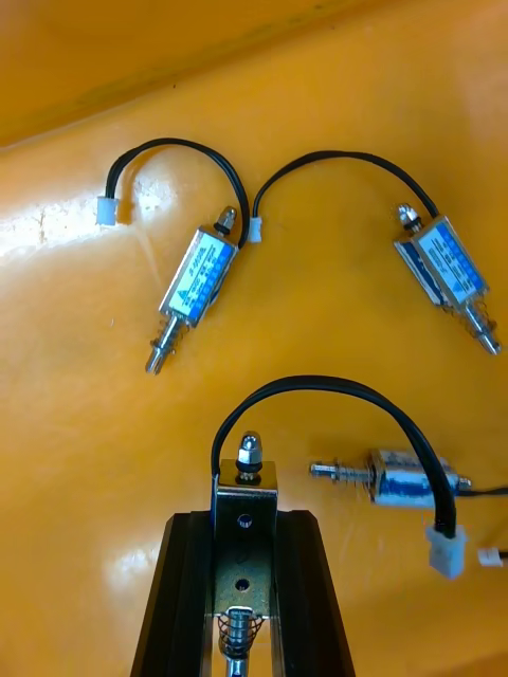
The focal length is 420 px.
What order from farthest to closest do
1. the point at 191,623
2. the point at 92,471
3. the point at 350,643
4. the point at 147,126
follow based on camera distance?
the point at 350,643
the point at 92,471
the point at 147,126
the point at 191,623

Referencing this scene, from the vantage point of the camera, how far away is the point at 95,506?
16.3 cm

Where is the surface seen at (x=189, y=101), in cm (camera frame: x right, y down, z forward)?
(-1.7, -7.4, 13.4)

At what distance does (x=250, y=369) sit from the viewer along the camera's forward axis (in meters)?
0.15

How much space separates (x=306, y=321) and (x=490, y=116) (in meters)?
0.09

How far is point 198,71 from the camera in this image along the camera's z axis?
0.429ft

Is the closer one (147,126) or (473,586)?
(147,126)

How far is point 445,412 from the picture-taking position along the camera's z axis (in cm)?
16.1

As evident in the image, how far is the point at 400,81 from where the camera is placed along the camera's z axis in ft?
0.44

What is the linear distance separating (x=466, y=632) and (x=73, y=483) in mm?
185

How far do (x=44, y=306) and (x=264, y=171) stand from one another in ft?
0.29

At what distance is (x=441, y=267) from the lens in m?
0.13

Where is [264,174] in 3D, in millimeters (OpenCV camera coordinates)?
(7, -52, 140)

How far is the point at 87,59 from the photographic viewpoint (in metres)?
0.11

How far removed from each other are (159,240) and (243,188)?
0.111 feet

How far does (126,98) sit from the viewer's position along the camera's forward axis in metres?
0.13

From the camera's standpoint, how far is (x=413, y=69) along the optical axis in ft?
0.44

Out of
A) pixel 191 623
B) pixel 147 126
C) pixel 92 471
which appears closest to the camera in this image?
pixel 191 623

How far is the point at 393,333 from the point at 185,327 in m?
0.08

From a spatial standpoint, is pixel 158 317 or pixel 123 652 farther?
pixel 123 652

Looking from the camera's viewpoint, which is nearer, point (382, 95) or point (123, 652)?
point (382, 95)

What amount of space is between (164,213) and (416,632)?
0.21 m

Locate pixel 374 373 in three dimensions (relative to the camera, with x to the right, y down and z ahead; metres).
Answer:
(0.049, 0.017, 0.156)
